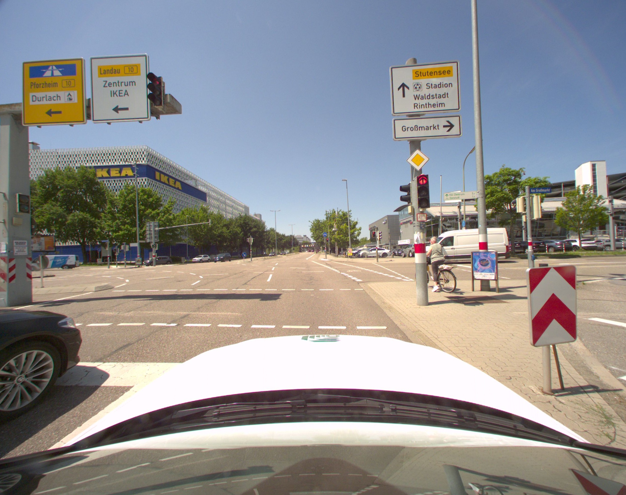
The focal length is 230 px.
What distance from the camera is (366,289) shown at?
327 inches

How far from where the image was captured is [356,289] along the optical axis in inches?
331

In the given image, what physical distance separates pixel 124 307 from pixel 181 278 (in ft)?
23.8

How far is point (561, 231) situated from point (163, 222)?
72229 mm

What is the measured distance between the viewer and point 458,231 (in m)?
17.2

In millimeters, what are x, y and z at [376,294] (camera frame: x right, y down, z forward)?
(1879, 1516, 7411)

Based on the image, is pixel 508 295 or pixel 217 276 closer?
pixel 508 295

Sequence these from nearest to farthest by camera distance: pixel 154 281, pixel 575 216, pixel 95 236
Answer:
pixel 154 281 → pixel 575 216 → pixel 95 236

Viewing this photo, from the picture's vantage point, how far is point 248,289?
8.73 meters

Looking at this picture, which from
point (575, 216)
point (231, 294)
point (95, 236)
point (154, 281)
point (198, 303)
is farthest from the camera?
point (95, 236)

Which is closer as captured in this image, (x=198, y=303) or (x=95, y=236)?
(x=198, y=303)

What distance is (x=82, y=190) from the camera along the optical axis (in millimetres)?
44676

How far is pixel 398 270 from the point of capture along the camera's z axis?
1409 centimetres

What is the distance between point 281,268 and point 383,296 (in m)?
11.5

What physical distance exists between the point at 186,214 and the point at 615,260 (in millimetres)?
62793

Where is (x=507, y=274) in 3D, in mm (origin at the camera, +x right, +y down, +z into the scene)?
(8851, 1318, 10887)

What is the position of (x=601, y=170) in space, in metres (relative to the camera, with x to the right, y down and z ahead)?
(89.86, -23.67, 74.03)

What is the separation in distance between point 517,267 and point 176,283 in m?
18.6

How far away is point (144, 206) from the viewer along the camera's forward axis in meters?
45.8

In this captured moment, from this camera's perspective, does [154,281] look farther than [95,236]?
No

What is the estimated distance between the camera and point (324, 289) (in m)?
8.50

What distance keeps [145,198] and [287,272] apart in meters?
45.3

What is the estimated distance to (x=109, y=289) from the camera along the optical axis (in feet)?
31.6
